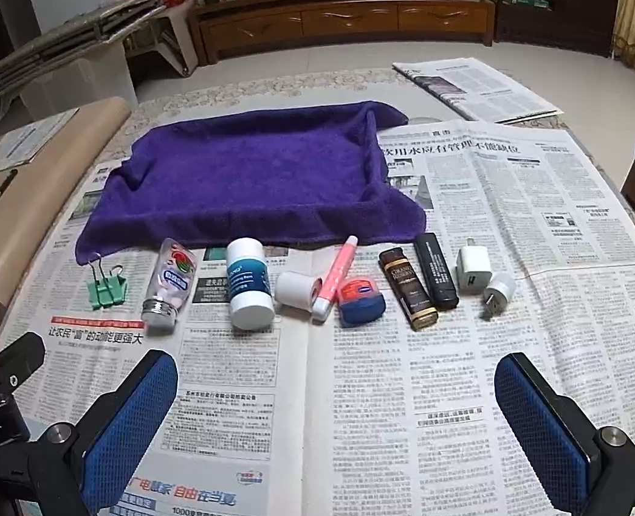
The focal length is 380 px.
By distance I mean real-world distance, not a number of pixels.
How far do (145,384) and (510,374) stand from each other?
10.2 centimetres

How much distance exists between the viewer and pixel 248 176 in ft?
1.414

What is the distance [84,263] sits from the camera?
14.82 inches

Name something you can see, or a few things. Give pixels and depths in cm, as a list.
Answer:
- newspaper (366, 417): 24.2 cm

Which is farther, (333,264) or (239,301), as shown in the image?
(333,264)

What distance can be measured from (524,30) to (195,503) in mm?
2639

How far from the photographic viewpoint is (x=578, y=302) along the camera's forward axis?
26.5 centimetres

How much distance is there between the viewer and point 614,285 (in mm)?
270

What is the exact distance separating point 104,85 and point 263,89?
1.205m

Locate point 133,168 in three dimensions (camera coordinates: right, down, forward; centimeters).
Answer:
(-24.1, -11.4, 43.7)

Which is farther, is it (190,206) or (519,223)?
(190,206)

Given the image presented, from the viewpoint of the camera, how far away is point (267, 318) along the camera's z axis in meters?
0.290

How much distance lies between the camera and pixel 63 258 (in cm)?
38.9

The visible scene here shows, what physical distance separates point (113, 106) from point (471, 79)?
67.3 cm

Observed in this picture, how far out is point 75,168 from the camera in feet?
1.644

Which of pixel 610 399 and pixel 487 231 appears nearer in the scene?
pixel 610 399

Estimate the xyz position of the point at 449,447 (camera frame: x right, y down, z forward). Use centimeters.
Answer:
(8.7, 12.8, 21.7)

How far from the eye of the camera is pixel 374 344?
0.278 m
